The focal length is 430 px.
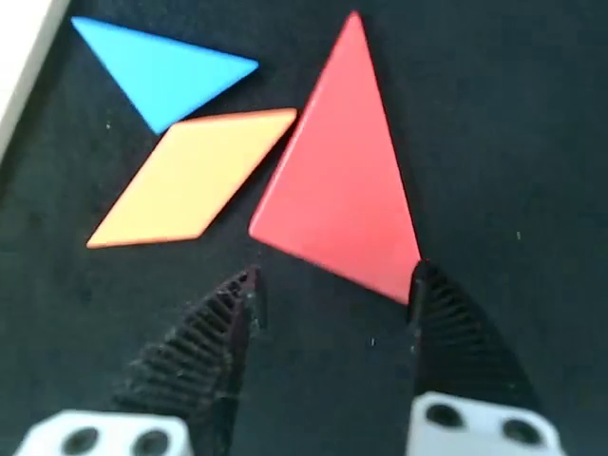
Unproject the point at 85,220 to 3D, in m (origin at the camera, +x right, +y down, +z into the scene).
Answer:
(-0.071, 0.000, 0.144)

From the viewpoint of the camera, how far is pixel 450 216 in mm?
147

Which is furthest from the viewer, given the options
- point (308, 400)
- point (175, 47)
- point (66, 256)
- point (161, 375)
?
point (308, 400)

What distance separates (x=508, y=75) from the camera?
0.421 ft

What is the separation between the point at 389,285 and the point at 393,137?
0.053m

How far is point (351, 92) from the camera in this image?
12.7 cm

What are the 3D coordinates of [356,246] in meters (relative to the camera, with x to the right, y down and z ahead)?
(0.020, 0.009, 0.147)

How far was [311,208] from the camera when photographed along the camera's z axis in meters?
0.141

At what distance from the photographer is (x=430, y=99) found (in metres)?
0.130

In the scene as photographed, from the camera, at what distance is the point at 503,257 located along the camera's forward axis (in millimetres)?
154

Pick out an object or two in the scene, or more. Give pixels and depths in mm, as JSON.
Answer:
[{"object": "blue triangle", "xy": [161, 66], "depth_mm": 118}, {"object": "bench", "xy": [531, 115], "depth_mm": 133}, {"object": "orange parallelogram", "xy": [196, 176], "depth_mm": 133}]

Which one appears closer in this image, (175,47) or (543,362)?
(175,47)

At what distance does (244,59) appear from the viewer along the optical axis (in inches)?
4.86

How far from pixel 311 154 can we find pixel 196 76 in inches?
1.58

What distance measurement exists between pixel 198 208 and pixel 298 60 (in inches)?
2.16

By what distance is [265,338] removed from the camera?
0.166m

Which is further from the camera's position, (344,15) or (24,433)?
(24,433)

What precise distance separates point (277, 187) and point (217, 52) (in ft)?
0.142
